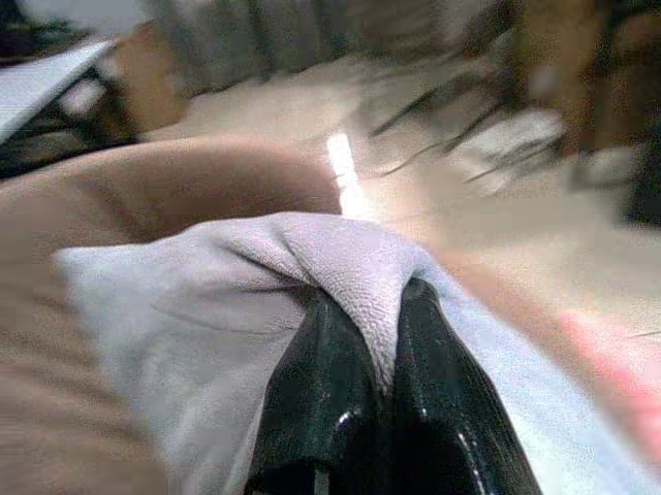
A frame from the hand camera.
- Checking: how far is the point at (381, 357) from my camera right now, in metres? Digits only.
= 0.068
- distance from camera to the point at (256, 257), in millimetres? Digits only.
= 107
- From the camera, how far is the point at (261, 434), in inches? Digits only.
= 2.4
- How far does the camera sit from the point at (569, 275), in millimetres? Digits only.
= 925
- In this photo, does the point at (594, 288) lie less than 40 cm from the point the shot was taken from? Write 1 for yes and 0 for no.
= 0
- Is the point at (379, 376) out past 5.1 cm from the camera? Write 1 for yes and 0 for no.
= 1
